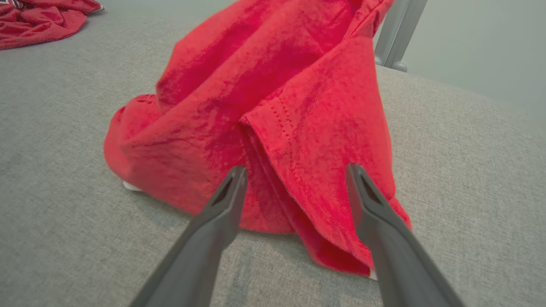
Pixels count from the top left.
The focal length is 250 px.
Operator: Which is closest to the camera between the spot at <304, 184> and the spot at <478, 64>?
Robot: the spot at <304, 184>
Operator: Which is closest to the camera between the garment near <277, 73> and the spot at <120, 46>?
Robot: the garment near <277, 73>
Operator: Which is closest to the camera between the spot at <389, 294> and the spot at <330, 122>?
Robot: the spot at <389, 294>
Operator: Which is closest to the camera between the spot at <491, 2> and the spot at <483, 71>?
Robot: the spot at <491, 2>
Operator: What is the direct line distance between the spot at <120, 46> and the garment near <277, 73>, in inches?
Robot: 10.7 inches
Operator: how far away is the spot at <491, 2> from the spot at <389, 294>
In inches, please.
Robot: 24.6 inches
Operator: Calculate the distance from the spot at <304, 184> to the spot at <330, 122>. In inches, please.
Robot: 1.4 inches
